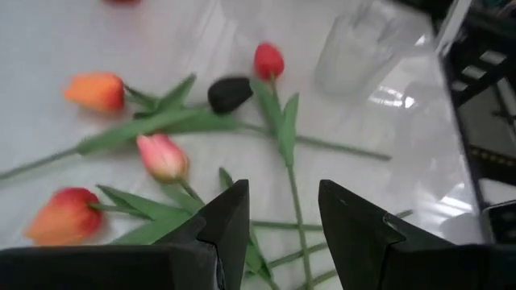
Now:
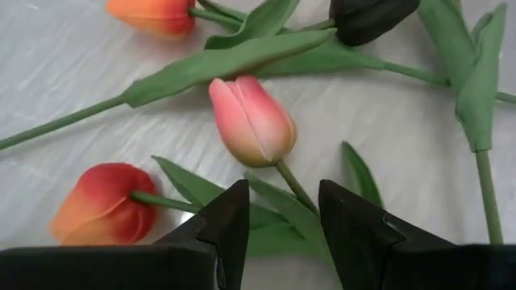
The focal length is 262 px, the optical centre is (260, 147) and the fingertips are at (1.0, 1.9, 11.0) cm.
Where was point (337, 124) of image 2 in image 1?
[215, 158]
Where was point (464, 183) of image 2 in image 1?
[284, 184]
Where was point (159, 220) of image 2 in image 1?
[103, 221]
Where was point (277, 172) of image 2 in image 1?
[180, 185]
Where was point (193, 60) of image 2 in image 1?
[125, 126]
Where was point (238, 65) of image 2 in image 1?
[154, 127]
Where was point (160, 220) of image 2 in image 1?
[103, 221]
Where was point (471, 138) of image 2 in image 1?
[283, 160]
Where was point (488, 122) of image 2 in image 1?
[291, 150]
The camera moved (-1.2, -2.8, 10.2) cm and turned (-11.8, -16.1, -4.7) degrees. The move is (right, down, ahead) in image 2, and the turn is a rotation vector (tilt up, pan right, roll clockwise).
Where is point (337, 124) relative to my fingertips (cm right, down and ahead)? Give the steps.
In image 1: (215, 158)
Lens distortion: small
Corrected for the turn = (215, 158) rotated by (11.8, 16.1, 4.7) degrees = (291, 103)
Shift in x = 291 - 337 = -46 px
Pixels from centre = 291 - 260 = 31 px
Depth = (focal length * move right - pixels from centre * move ahead) / shift = (262 * (-1.2) - 31 * 10.2) / (-46) = (-314.4 - 316.2) / (-46) = -630.6 / (-46) = 13.7 cm
Right of the camera = (x - centre x) * depth / focal length = (337 - 260) * 13.7 / 262 = 4.0 cm
Down from the camera = (y - centre y) * depth / focal length = (124 - 147) * 13.7 / 262 = -1.2 cm
From the fingertips = (right, down, depth) - fingertips = (4.0, -1.2, 13.7) - (1.0, 1.9, 11.0) = (3.0, -3.1, 2.7) cm
Is that point where the fingertips would close? no
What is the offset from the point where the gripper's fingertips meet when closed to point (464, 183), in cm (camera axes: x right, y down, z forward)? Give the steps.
In image 1: (284, 184)
Lens distortion: small
Corrected for the turn = (284, 184) rotated by (11.8, 16.1, 4.7) degrees = (361, 135)
Shift in x = 361 - 464 = -103 px
Pixels from centre = 361 - 260 = 101 px
Depth = (focal length * move right - pixels from centre * move ahead) / shift = (262 * (-1.2) - 101 * 10.2) / (-103) = (-314.4 - 1030.2) / (-103) = -1344.6 / (-103) = 13.1 cm
Right of the camera ~ 10.4 cm
Down from the camera ~ 1.8 cm
From the fingertips = (right, down, depth) - fingertips = (10.4, 1.8, 13.1) - (1.0, 1.9, 11.0) = (9.4, -0.1, 2.1) cm
Is that point where the fingertips would close? no
